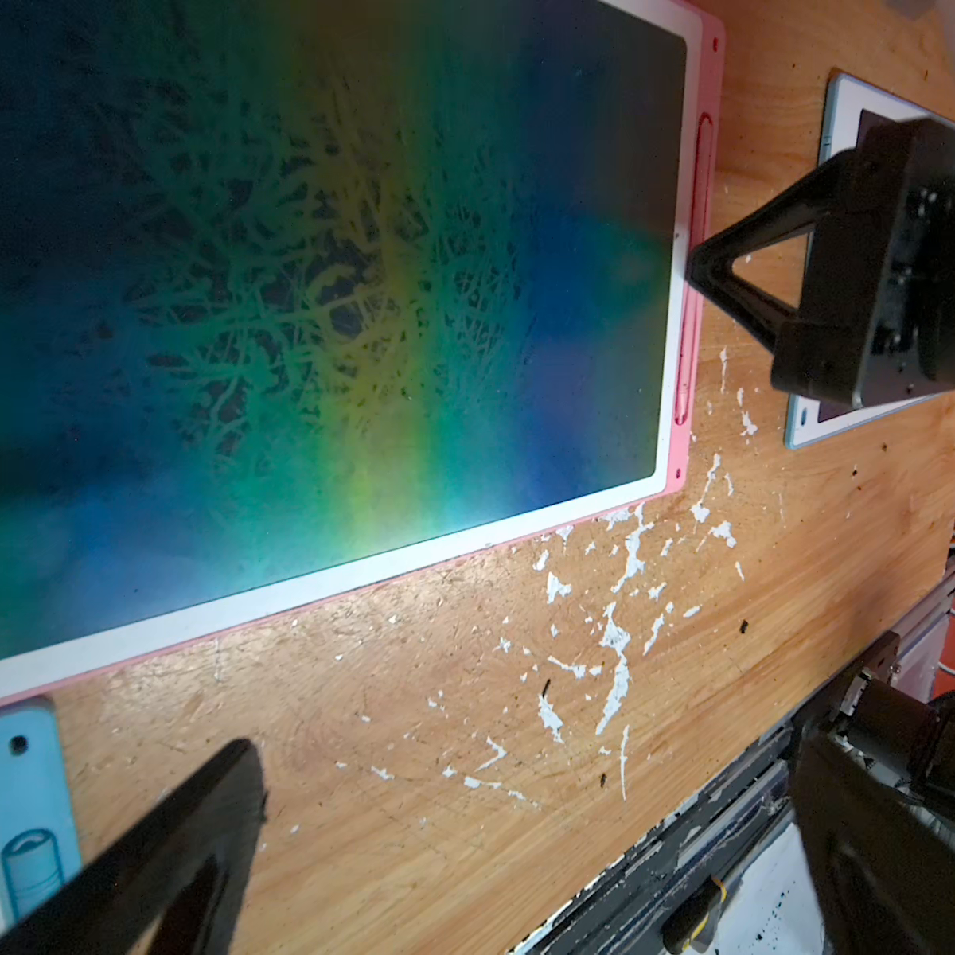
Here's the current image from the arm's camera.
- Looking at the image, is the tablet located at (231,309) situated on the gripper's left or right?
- left
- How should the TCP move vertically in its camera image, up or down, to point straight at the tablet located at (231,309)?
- up
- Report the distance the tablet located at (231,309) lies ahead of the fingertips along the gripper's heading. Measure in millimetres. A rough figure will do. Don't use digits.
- seventy-seven millimetres
